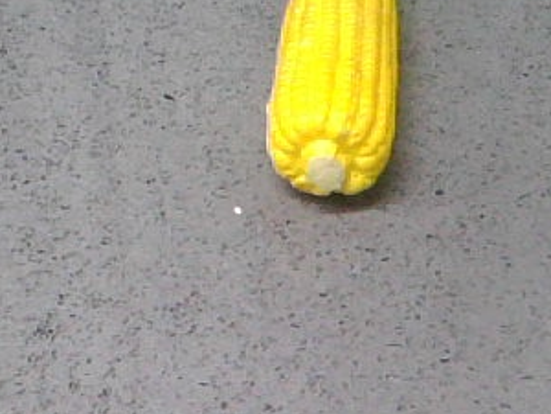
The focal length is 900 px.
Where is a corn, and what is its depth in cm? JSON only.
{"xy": [335, 91], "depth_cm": 34.3}
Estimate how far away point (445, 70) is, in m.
0.418
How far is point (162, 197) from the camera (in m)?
0.371
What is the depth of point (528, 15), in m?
0.442
